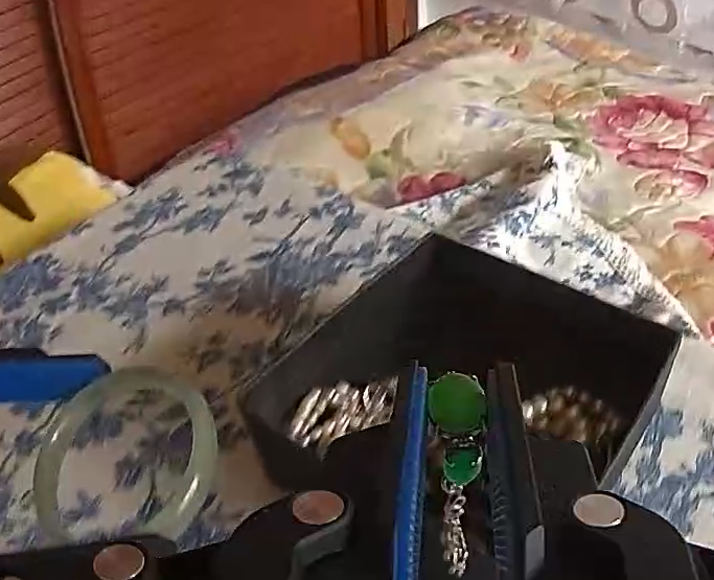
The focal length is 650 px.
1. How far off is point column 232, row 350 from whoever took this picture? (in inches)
The distance between the lens and point column 232, row 350 is 13.4 in.
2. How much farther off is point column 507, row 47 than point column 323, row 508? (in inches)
Seen from the camera, point column 507, row 47 lies further off than point column 323, row 508 by about 46.4 in.
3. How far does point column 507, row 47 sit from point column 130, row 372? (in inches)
The Euclidean distance from point column 130, row 372 to point column 507, row 47 measures 48.5 in.
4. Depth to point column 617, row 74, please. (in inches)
Along the camera's viewing axis, point column 617, row 74 is 47.7 in out.
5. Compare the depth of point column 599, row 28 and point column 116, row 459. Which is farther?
Of point column 599, row 28 and point column 116, row 459, the one farther from the camera is point column 599, row 28.
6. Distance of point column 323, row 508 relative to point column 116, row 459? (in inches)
A straight line from point column 116, row 459 to point column 323, row 508 would be 9.5 in long.
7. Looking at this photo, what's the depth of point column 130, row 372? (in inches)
Along the camera's viewing axis, point column 130, row 372 is 8.9 in out.
